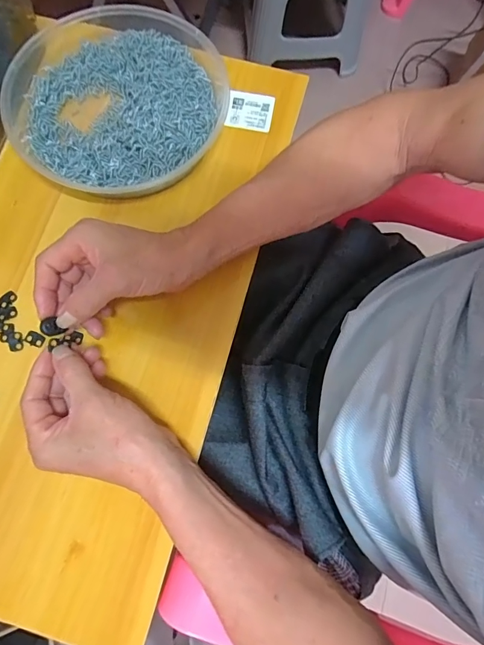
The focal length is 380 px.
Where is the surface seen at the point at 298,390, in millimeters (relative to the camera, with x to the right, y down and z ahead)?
(57, 69, 391)

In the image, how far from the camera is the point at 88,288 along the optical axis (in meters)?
0.288

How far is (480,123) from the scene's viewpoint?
10.75 inches

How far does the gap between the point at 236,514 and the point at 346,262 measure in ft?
0.872

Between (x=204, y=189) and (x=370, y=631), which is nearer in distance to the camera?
(x=370, y=631)

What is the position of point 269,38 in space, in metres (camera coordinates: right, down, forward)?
(0.068, -0.720, 0.956)

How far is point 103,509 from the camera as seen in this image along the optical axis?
0.331 m

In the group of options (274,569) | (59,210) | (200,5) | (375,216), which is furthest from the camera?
(200,5)

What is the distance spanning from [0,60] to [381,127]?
0.378m

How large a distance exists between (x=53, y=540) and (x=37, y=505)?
32 millimetres

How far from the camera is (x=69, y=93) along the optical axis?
417 mm

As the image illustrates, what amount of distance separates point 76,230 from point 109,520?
0.804 feet

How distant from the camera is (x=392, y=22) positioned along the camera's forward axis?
1.104 metres

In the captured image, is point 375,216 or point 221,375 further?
point 375,216

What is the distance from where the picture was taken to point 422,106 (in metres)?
0.317

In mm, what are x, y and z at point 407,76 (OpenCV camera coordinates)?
(458, -680, 1057)

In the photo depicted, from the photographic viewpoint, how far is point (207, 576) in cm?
26.3

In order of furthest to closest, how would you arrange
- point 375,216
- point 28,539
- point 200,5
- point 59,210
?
point 200,5, point 375,216, point 59,210, point 28,539

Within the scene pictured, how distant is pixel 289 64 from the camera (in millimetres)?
1012

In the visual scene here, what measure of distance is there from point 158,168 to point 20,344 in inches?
8.76

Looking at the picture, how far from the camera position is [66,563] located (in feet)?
1.012

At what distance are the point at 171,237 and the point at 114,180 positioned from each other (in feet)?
0.397

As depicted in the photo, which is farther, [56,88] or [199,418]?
[56,88]
